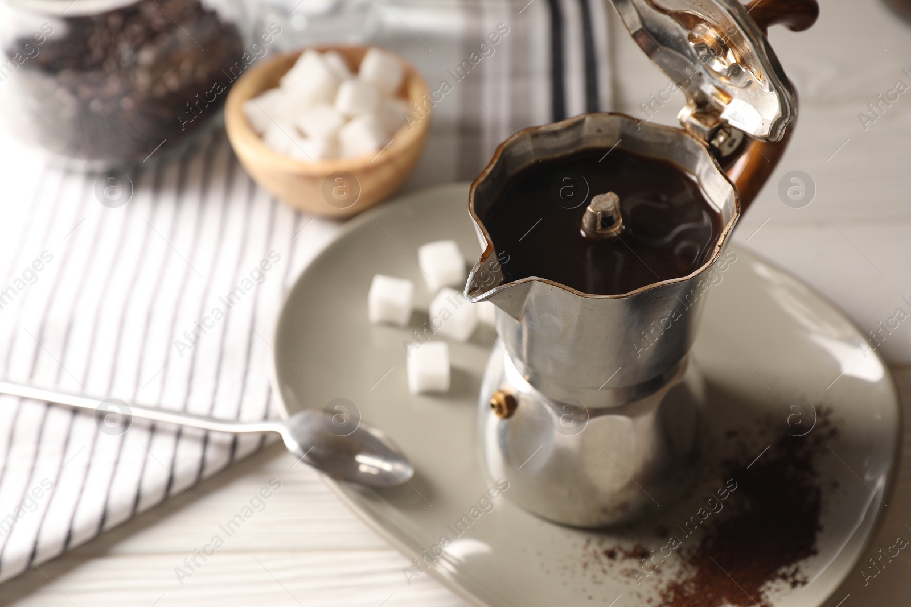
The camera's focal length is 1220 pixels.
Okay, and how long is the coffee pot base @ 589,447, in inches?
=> 2.9
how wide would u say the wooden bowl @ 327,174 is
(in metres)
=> 0.082
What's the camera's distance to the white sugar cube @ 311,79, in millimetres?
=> 534
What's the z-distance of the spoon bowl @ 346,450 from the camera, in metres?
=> 0.432
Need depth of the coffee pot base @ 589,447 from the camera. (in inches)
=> 16.2
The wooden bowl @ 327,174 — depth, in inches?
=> 20.0
